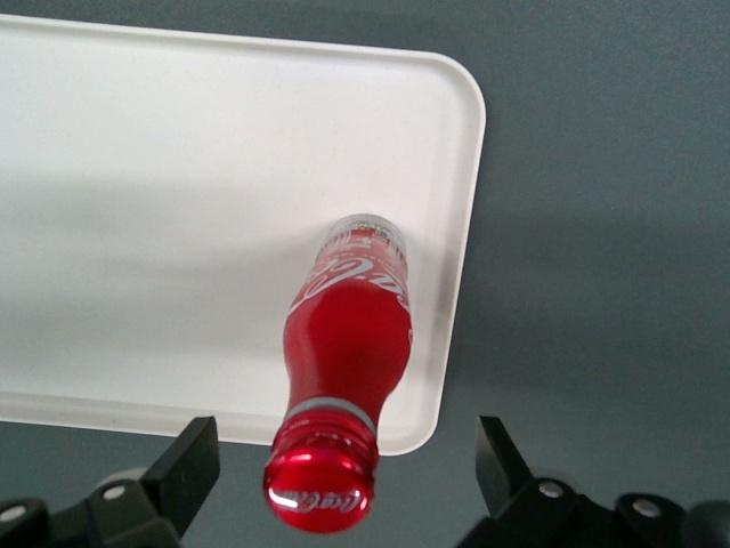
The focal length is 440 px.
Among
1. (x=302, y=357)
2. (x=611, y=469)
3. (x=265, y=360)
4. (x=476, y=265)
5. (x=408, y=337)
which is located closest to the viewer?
(x=302, y=357)

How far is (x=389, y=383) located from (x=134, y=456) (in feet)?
0.97

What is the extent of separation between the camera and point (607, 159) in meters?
0.26

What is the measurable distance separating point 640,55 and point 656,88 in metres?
0.02

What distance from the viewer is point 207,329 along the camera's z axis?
11.87 inches

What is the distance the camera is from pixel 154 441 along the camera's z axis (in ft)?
1.11

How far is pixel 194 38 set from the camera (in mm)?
236

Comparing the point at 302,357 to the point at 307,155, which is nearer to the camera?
the point at 302,357

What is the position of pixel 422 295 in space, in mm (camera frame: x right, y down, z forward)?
(34, 14, 289)

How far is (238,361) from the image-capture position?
0.31 metres

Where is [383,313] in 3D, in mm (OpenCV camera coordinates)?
(5, 15, 164)

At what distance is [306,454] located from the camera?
0.358 ft

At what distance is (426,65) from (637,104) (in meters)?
0.12

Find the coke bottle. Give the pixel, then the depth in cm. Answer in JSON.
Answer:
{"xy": [348, 343], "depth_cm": 15.0}

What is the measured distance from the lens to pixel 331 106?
0.813 feet

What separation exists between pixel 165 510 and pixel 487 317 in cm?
23.0

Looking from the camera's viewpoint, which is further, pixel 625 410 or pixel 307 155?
pixel 625 410

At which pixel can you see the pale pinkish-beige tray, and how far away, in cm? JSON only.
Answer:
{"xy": [170, 171], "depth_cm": 26.3}

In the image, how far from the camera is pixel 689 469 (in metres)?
0.34
